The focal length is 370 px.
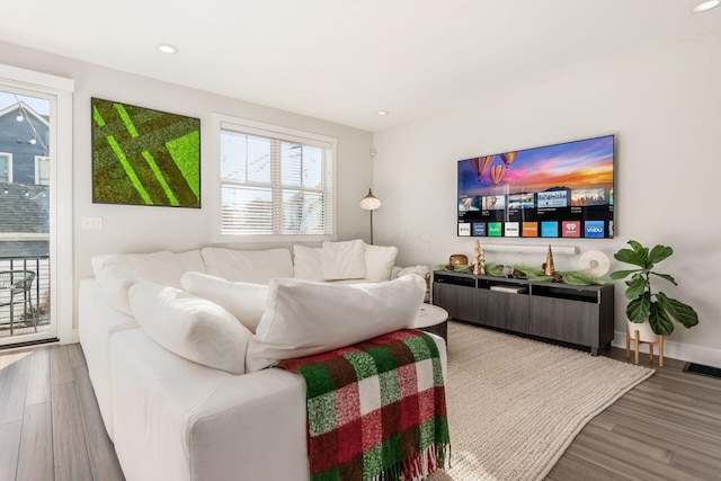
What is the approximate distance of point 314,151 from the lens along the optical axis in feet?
16.4

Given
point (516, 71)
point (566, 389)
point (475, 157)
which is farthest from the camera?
point (475, 157)

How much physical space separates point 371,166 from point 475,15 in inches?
124

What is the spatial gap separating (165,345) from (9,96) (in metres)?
3.37

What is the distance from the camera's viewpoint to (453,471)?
154 centimetres

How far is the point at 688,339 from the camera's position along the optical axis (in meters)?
2.90

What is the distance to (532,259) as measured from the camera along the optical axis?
383 centimetres

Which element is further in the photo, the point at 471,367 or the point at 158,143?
the point at 158,143

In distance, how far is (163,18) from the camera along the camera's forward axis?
2.62m

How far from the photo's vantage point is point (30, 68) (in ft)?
10.1

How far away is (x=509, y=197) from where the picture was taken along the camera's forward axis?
12.9ft

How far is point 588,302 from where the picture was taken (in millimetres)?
3039

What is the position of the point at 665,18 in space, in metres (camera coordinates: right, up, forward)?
(2.15, 1.56, 2.60)

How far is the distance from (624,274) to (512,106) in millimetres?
2075

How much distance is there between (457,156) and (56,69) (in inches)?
159

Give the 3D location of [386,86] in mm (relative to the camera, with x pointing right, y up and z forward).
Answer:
(274, 1596, 3816)

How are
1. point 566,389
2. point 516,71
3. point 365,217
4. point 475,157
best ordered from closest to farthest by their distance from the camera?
point 566,389 → point 516,71 → point 475,157 → point 365,217

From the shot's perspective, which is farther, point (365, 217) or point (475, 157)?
point (365, 217)

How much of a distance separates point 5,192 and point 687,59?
221 inches

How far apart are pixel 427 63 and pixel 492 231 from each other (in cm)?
188

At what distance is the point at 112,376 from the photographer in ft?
4.97

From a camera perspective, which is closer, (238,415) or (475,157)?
(238,415)

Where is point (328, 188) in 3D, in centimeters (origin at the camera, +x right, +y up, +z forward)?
(-45, 72, 512)
